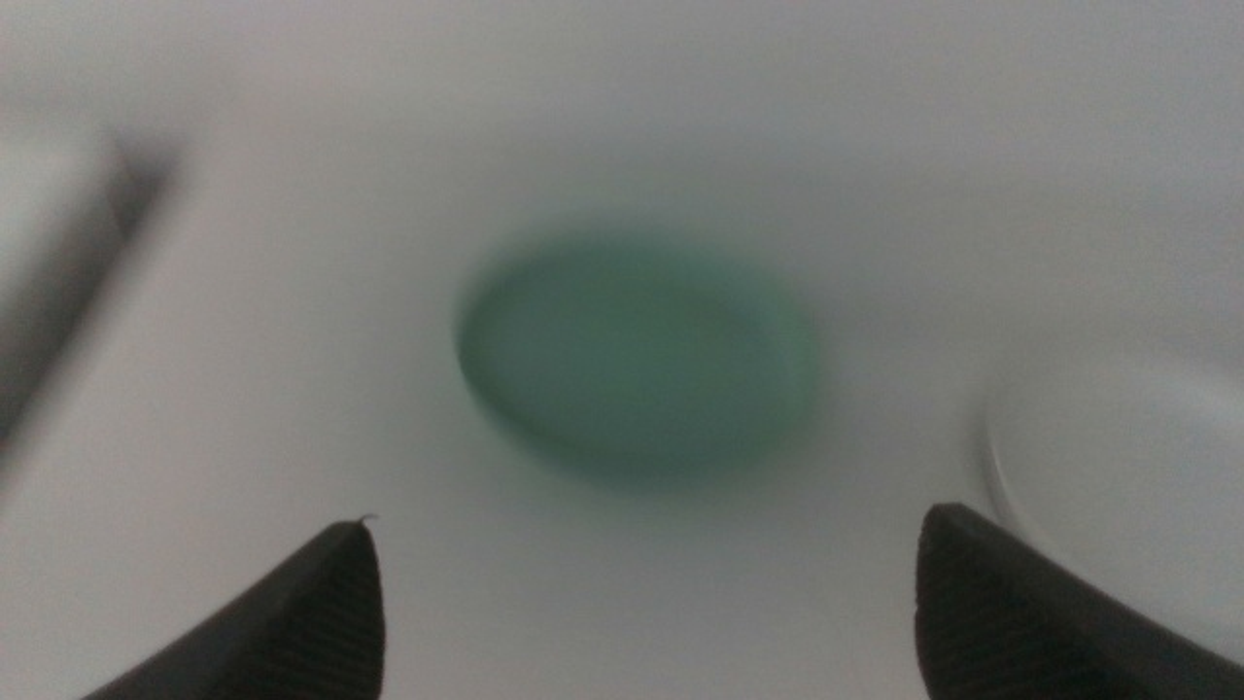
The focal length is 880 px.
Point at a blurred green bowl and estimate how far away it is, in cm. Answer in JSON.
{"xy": [638, 356], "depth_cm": 49.5}
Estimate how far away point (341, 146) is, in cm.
60.7
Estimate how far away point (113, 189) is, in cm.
58.3
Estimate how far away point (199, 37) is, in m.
0.558
